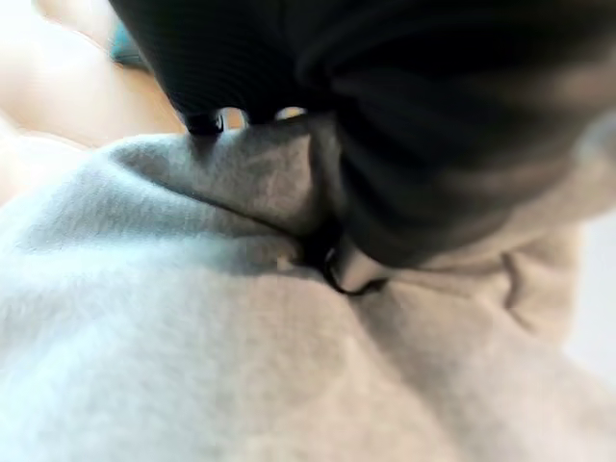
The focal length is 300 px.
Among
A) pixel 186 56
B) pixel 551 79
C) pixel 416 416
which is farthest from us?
pixel 416 416

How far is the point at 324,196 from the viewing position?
9.2cm

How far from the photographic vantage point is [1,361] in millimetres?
87

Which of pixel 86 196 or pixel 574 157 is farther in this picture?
pixel 86 196

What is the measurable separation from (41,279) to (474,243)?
0.130 metres

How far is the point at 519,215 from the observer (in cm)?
7.4

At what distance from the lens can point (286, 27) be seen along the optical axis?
0.188 ft

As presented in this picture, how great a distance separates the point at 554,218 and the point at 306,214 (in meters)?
0.067

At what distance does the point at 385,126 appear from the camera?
6.0 centimetres

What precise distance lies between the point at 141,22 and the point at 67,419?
9.7 centimetres

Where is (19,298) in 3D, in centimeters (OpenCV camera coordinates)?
(-8.9, 1.5, 9.1)

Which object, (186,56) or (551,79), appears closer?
(551,79)

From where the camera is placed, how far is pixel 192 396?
0.285ft

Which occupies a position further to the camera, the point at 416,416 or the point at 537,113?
the point at 416,416

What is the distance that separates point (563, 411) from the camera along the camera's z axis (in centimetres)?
9.1

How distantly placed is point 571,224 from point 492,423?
0.203 ft

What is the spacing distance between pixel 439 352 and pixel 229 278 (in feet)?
0.238

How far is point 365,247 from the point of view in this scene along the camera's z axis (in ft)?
0.286

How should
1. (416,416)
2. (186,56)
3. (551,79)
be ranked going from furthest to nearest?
1. (416,416)
2. (186,56)
3. (551,79)

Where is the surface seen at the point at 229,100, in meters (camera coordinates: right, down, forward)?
(-0.023, -0.041, 0.084)

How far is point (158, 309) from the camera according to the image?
95 mm

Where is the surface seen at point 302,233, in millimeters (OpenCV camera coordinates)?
(-4, -5, 99)

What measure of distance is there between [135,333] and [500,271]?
0.380ft
